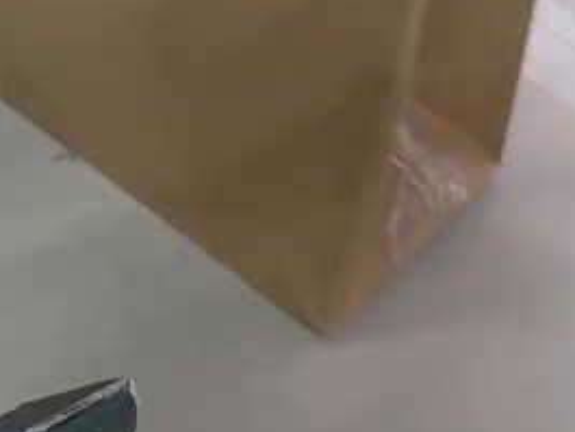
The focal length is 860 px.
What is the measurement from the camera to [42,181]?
0.841 feet

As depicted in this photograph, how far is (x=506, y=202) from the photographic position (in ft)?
0.89

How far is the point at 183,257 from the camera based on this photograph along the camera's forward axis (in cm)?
23.8

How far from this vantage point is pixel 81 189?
0.835 feet
